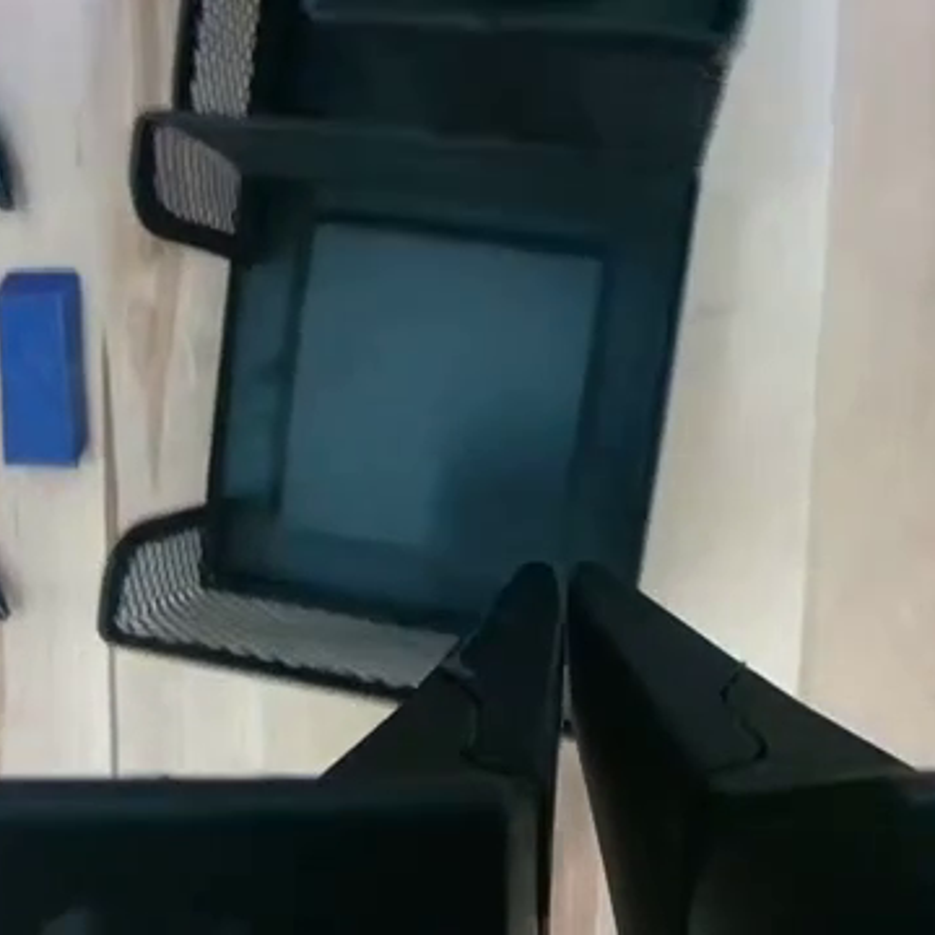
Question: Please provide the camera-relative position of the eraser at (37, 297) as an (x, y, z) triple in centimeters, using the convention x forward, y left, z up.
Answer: (21.0, 11.5, 4.3)

